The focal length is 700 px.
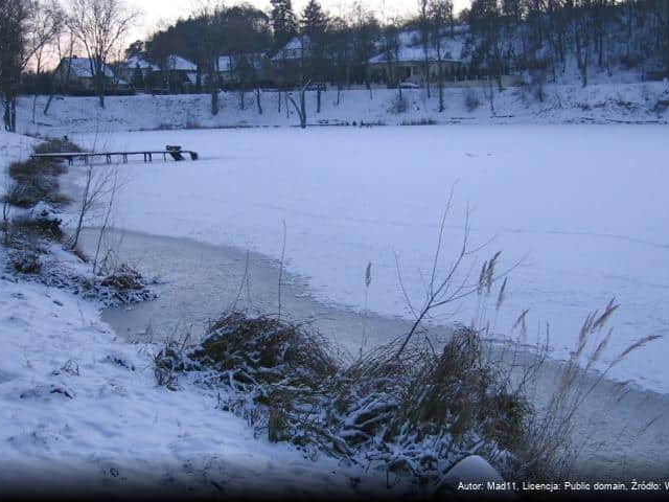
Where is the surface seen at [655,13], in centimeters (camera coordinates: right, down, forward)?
(2698, -1996, 5840)

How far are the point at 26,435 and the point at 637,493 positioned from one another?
353 centimetres

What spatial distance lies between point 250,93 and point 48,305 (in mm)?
63928

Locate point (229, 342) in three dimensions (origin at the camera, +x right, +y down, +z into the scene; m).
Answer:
(-0.87, 0.76, 5.85)

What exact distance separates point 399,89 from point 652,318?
5457 centimetres

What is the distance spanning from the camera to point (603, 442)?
4761mm

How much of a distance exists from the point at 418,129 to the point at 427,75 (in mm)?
20642

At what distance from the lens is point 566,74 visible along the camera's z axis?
193ft

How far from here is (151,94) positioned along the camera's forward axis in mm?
70673

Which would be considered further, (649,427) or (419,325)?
(419,325)

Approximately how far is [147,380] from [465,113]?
171ft

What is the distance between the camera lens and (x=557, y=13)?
63252 millimetres

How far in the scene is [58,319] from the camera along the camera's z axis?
6816 millimetres

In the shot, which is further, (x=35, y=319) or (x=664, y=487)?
(x=35, y=319)

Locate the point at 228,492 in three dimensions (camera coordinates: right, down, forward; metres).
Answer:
(-0.56, 1.28, 3.73)

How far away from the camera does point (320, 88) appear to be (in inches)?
2533

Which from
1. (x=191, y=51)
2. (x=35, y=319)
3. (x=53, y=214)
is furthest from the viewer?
(x=191, y=51)

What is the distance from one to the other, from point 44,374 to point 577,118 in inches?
1876

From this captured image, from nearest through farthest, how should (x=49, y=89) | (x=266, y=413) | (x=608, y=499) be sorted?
(x=608, y=499) → (x=266, y=413) → (x=49, y=89)

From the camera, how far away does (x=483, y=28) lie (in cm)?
6803

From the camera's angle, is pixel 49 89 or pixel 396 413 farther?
pixel 49 89

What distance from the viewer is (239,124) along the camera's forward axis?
59.9 metres

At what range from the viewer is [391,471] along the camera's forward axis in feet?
13.2
